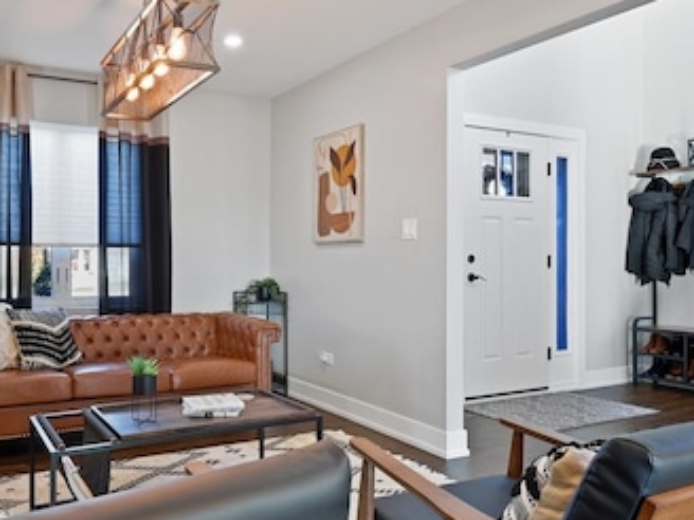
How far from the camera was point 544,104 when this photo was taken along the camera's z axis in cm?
552

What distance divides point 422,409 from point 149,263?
2.35 meters

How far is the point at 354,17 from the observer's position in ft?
12.3

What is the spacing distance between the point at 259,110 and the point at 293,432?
300cm

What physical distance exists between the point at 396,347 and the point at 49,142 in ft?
10.0

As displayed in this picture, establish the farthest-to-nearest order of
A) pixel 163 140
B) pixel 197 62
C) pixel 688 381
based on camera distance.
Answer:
1. pixel 688 381
2. pixel 163 140
3. pixel 197 62

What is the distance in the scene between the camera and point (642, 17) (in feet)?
20.6

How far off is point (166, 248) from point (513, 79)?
3.19 m

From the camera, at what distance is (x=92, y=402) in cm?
344

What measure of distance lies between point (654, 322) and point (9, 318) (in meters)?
5.65

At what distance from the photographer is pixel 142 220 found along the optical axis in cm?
464

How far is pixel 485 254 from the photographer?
5.17 metres

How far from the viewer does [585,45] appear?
19.1 feet

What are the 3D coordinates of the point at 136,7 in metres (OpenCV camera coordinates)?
(-1.25, -1.51, 3.37)

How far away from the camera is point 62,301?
14.5 ft

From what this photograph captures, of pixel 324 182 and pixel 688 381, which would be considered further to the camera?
pixel 688 381

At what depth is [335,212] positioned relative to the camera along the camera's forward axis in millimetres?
4705

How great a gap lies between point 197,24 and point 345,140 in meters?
2.19

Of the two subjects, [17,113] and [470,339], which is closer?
[17,113]

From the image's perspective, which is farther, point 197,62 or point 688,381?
point 688,381

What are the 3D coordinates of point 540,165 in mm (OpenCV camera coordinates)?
(1590, -807, 5490)

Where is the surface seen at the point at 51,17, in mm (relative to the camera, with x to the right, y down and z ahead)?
(-1806, -1492, 3382)

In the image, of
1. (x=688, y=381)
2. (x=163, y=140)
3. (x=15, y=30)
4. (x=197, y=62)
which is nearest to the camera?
(x=197, y=62)
